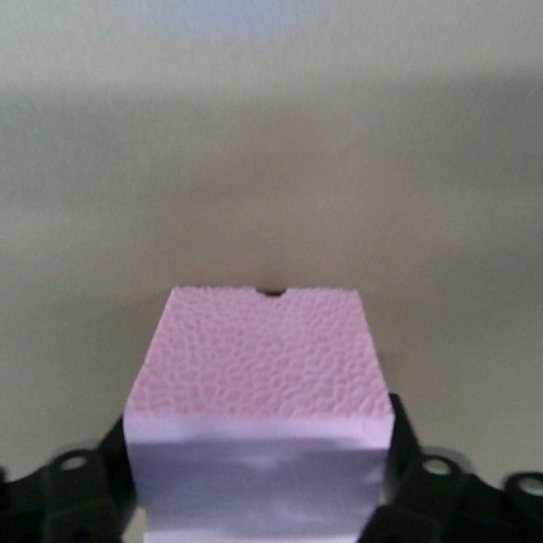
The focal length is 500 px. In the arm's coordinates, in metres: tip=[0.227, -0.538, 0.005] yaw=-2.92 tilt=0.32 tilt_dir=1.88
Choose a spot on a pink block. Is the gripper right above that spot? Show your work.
Pink block: pixel (257, 371)
Going straight down, the gripper lands at: (270, 399)
Gap right in the image ≈ 0.000 m
Gap up in the image ≈ 0.044 m
Image right, in the arm's axes = (cos(yaw), sin(yaw)) = (cos(-2.92), sin(-2.92)) = (-0.976, -0.220)
Image up, in the arm's axes = (-sin(yaw), cos(yaw)) = (0.220, -0.976)
Move = gap right × image right + gap up × image up = 0.000 × (-0.976, -0.220) + 0.044 × (0.220, -0.976) = (0.010, -0.043) m
Goal = tip + move = (0.227, -0.538) + (0.010, -0.043) = (0.237, -0.581) m
Distance to move = √(0.010² + (-0.043)²) = 0.044 m
Lined up (within 0.02 m)? 0.044 ≥ 0.02, so no
